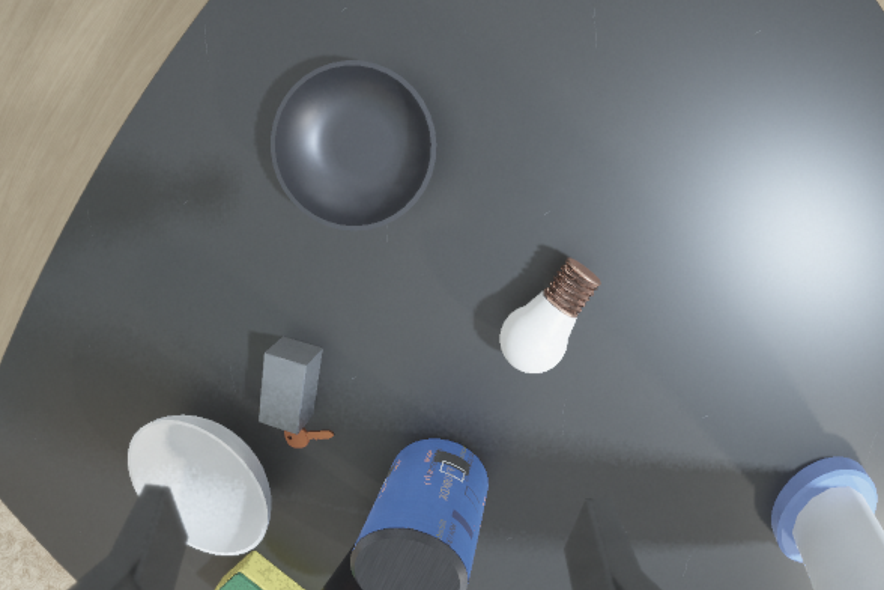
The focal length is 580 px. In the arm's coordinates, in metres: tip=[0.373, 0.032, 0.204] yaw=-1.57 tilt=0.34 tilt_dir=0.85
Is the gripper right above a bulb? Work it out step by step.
Bulb: pixel (547, 319)
Spot straight below the gripper: (492, 246)
Gap right in the image ≈ 0.038 m
Gap up in the image ≈ -0.031 m
Image right, in the arm's axes = (cos(yaw), sin(yaw)) = (cos(-1.57), sin(-1.57)) = (0.001, -1.000)
Image up, in the arm's axes = (-sin(yaw), cos(yaw)) = (1.000, 0.001)
Move = gap right · image right + gap up · image up = 0.038 · (0.001, -1.000) + (-0.031) · (1.000, 0.001) = (-0.031, -0.038) m
New position = tip + move = (0.373, 0.032) + (-0.031, -0.038) = (0.342, -0.006) m
Length of the move = √((-0.031)² + (-0.038)²) = 0.049 m
Lined up (within 0.02 m)? 0.049 ≥ 0.02, so no
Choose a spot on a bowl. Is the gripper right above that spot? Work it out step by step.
Bowl: pixel (354, 145)
Spot straight below the gripper: (492, 246)
Gap right in the image ≈ -0.090 m
Gap up in the image ≈ 0.058 m
Image right, in the arm's axes = (cos(yaw), sin(yaw)) = (cos(-1.57), sin(-1.57)) = (0.001, -1.000)
Image up, in the arm's axes = (-sin(yaw), cos(yaw)) = (1.000, 0.001)
Move = gap right · image right + gap up · image up = -0.090 · (0.001, -1.000) + 0.058 · (1.000, 0.001) = (0.058, 0.090) m
New position = tip + move = (0.373, 0.032) + (0.058, 0.090) = (0.431, 0.122) m
Length of the move = √(0.058² + 0.090²) = 0.107 m
Lined up (within 0.02 m)? 0.107 ≥ 0.02, so no
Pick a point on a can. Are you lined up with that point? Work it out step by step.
Can: pixel (423, 529)
Spot straight below the gripper: (492, 246)
Gap right in the image ≈ -0.015 m
Gap up in the image ≈ -0.142 m
Image right, in the arm's axes = (cos(yaw), sin(yaw)) = (cos(-1.57), sin(-1.57)) = (0.001, -1.000)
Image up, in the arm's axes = (-sin(yaw), cos(yaw)) = (1.000, 0.001)
Move = gap right · image right + gap up · image up = -0.015 · (0.001, -1.000) + (-0.142) · (1.000, 0.001) = (-0.142, 0.015) m
New position = tip + move = (0.373, 0.032) + (-0.142, 0.015) = (0.231, 0.047) m
Length of the move = √((-0.142)² + 0.015²) = 0.143 m
Lined up (within 0.02 m)? 0.143 ≥ 0.02, so no
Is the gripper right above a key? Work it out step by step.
Key: pixel (305, 437)
Spot straight below the gripper: (492, 246)
Gap right in the image ≈ -0.127 m
Gap up in the image ≈ -0.161 m
Image right, in the arm's axes = (cos(yaw), sin(yaw)) = (cos(-1.57), sin(-1.57)) = (0.001, -1.000)
Image up, in the arm's axes = (-sin(yaw), cos(yaw)) = (1.000, 0.001)
Move = gap right · image right + gap up · image up = -0.127 · (0.001, -1.000) + (-0.161) · (1.000, 0.001) = (-0.161, 0.127) m
New position = tip + move = (0.373, 0.032) + (-0.161, 0.127) = (0.212, 0.159) m
Length of the move = √((-0.161)² + 0.127²) = 0.205 m
Lined up (within 0.02 m)? 0.205 ≥ 0.02, so no
